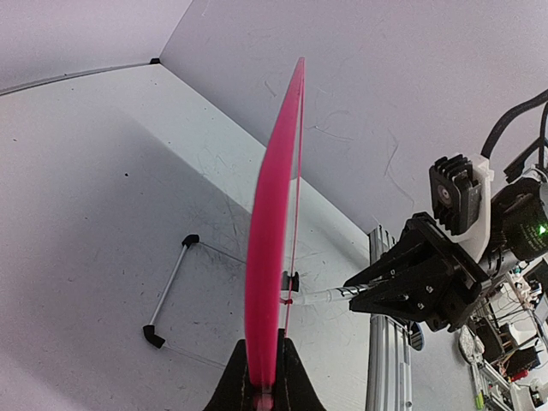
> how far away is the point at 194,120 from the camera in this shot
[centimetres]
Around 57.8 centimetres.
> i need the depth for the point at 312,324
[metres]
Somewhere near 0.395 metres.
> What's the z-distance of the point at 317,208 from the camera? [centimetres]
It's 64.7 centimetres away.
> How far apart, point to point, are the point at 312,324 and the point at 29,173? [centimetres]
Roughly 42.8 centimetres in a straight line.
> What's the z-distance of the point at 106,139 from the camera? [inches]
The point at 106,139 sits about 15.1 inches away.
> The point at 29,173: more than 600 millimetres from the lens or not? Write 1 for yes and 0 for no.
0
